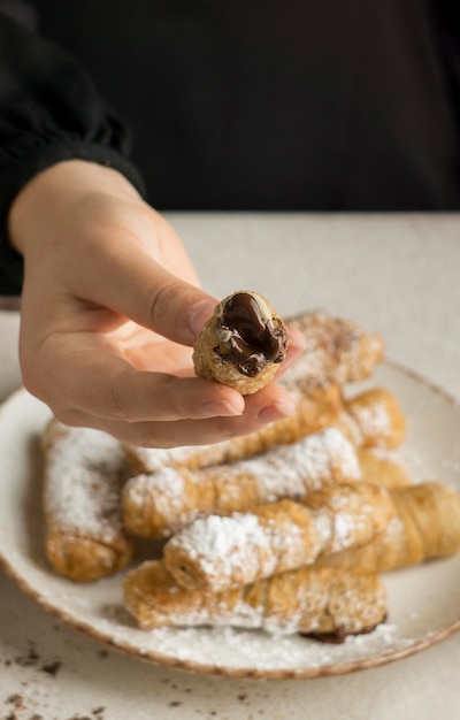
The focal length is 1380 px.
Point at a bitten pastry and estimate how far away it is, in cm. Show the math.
Location: (262, 602)
Edges: (124, 599), (384, 606)
Span in the image = sqrt((384 - 124)^2 + (606 - 599)^2) = 260 px
Physical span ≈ 10.5 cm
Depth = focal length * physical span / span in the image = 1380 * 10.5 / 260 = 55.7 cm
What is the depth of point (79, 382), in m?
0.52
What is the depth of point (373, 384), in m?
0.72
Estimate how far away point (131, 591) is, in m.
0.55
